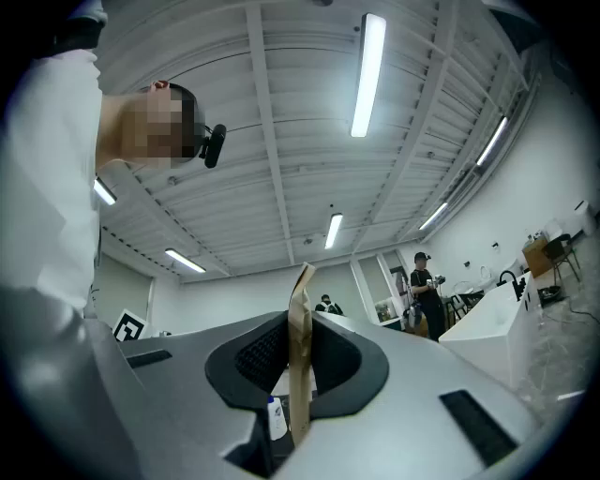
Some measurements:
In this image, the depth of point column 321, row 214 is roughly 8.8 feet.
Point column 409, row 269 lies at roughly 13.0 feet from the camera.
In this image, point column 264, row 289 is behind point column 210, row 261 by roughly 3.0 feet.
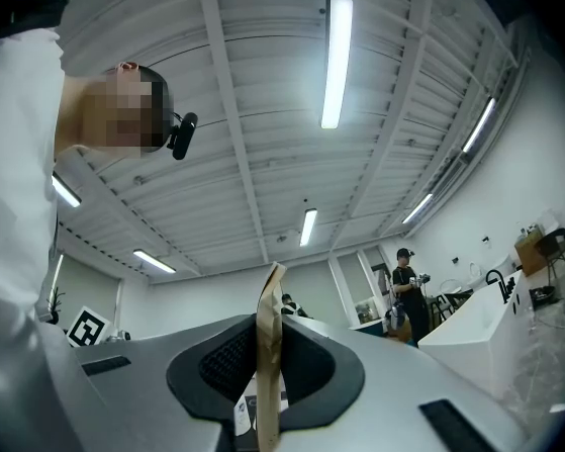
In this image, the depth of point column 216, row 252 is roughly 10.9 feet.
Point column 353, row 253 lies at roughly 14.9 feet from the camera.
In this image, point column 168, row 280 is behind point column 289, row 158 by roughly 5.4 feet.
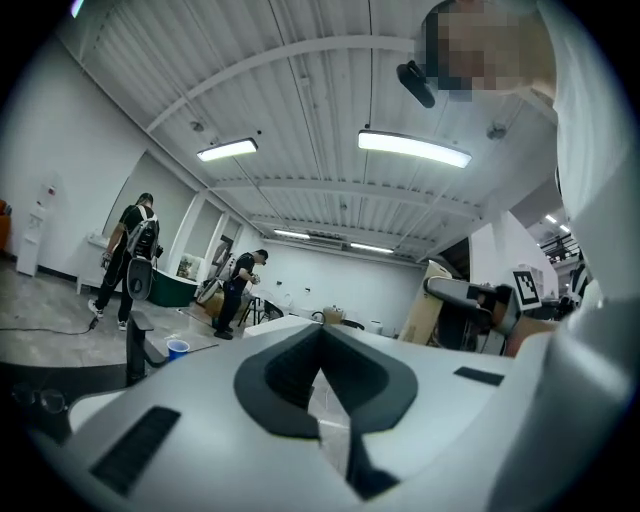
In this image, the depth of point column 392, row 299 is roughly 14.4 feet.
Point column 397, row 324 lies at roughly 13.8 feet from the camera.
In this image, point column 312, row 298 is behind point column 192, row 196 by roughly 5.9 feet.
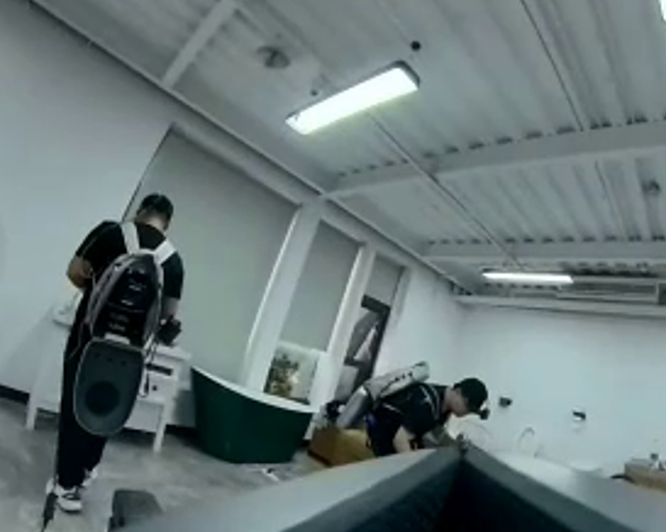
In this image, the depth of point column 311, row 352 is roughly 14.6 feet.
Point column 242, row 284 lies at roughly 12.8 feet from the camera.
